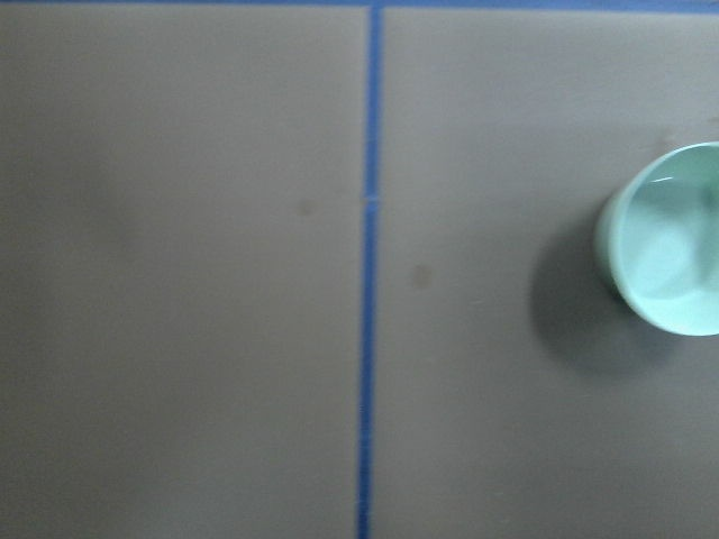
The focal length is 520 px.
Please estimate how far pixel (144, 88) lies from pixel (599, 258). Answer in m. 0.333 m
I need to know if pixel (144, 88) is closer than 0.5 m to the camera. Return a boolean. True
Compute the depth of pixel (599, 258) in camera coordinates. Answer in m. 0.367 m
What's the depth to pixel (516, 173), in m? 0.364 m
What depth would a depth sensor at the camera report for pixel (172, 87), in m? 0.351 m
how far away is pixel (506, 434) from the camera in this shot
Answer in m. 0.374 m
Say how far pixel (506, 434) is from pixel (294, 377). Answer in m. 0.156 m
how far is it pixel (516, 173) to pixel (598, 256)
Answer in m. 0.083 m
